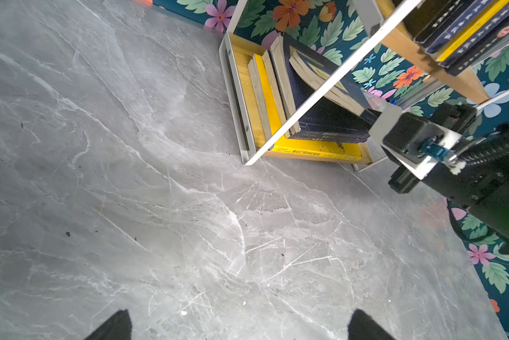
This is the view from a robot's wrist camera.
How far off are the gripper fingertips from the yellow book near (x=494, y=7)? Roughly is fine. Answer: 26 cm from the fingertips.
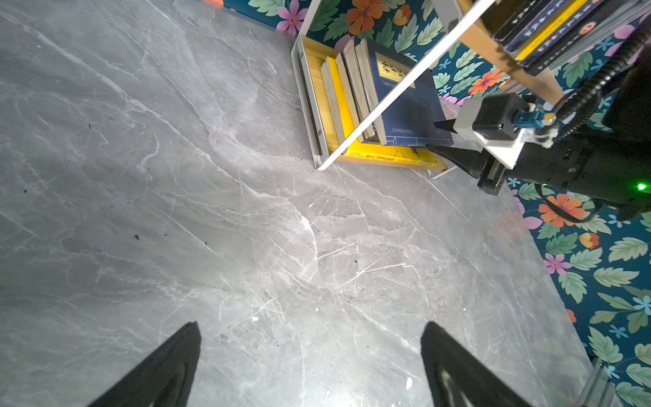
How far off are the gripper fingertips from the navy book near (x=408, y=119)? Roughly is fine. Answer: 32 cm from the fingertips.
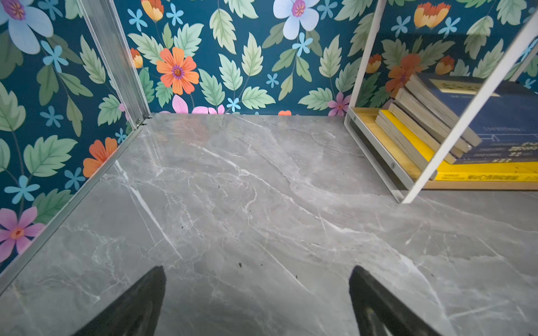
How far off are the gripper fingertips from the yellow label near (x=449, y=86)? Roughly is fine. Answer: 35 cm from the fingertips.
